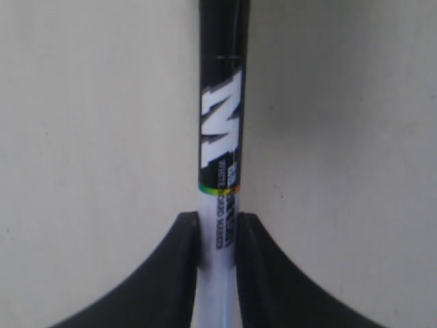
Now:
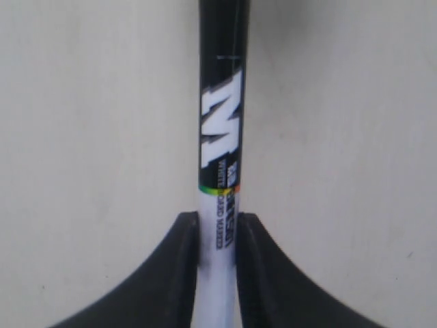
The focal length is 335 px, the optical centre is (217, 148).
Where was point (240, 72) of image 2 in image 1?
moved
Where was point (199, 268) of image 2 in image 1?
moved
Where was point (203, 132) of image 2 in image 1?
moved
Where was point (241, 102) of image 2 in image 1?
moved
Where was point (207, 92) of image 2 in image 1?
moved
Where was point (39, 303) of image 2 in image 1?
out of view
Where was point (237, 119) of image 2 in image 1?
moved
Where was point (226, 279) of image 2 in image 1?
moved
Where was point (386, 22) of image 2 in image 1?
out of view
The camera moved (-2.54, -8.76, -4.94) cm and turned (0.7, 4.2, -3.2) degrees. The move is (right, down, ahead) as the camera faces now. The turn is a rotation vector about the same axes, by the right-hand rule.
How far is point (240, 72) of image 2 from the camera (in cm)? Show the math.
Match in image 1: it moved, so can't triangulate
Depth by eye ≈ 9.3 cm
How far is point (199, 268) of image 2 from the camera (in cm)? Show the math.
Match in image 1: it moved, so can't triangulate
Depth by eye ≈ 11.0 cm
